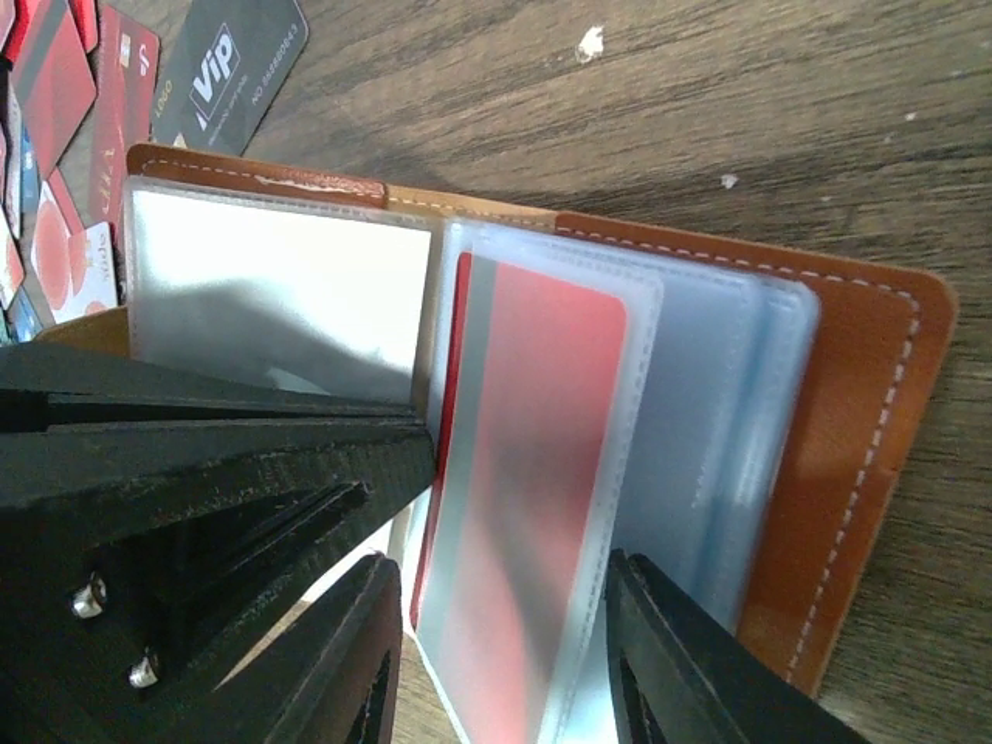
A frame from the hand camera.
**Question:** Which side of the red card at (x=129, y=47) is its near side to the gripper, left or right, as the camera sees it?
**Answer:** right

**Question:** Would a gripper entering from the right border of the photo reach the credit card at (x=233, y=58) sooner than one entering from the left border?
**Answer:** no

